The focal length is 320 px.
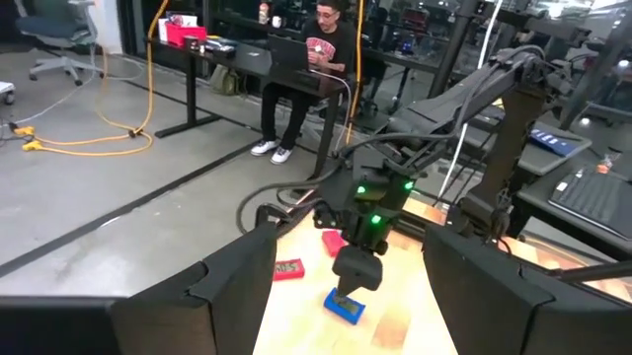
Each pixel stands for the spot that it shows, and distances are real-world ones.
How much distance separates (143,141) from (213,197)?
969 mm

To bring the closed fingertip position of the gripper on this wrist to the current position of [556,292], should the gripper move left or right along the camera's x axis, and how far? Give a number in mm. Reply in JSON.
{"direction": "right", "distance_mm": 36}

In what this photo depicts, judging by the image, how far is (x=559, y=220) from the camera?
839mm

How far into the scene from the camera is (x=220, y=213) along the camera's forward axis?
2.008 m

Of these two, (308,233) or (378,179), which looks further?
(308,233)

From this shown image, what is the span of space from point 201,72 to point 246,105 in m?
0.915

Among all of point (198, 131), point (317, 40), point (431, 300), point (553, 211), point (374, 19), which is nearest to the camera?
point (431, 300)

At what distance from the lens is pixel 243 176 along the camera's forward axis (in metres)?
2.430

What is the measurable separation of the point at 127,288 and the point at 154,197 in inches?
28.31

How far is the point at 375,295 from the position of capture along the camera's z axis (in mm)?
570

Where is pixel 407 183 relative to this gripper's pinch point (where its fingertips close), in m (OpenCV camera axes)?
(0.100, -0.015, 0.290)

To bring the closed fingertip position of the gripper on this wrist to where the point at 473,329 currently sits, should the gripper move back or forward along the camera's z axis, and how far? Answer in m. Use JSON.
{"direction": "back", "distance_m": 0.033}

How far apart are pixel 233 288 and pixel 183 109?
3.602 metres

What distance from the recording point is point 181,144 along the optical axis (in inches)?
104.97

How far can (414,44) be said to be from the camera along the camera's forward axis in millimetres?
3386

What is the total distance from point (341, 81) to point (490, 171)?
171.8 cm

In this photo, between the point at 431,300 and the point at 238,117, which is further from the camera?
the point at 238,117

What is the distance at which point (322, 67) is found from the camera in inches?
96.84

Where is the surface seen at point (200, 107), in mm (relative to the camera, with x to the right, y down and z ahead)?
(-1267, -782, 3419)

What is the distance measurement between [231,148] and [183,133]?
485 mm

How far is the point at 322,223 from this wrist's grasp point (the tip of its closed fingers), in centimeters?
34.9

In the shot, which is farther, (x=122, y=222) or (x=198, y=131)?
(x=198, y=131)

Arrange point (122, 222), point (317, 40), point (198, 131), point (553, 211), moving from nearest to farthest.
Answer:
1. point (553, 211)
2. point (122, 222)
3. point (317, 40)
4. point (198, 131)

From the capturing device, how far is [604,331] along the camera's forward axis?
0.148 ft

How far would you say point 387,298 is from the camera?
0.570 metres

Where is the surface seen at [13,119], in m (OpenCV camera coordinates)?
(-2.427, -0.485, 2.513)

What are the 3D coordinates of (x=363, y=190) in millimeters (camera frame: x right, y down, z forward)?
(53, 12, 378)
